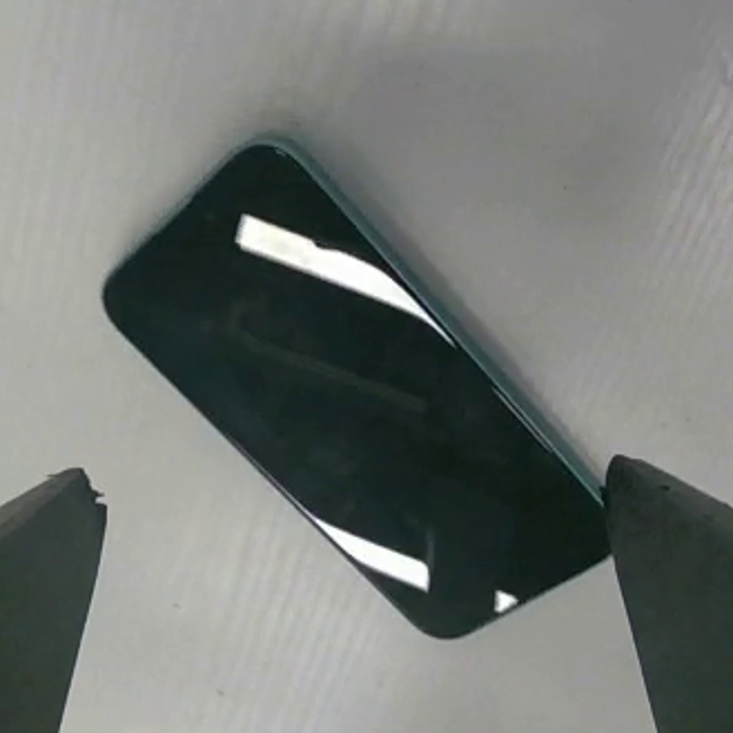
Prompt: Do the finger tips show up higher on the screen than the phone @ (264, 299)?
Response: no

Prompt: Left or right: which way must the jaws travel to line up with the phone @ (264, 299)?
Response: left

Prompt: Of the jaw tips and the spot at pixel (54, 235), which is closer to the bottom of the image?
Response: the jaw tips

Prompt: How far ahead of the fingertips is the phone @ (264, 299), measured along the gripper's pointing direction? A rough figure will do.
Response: 3 inches

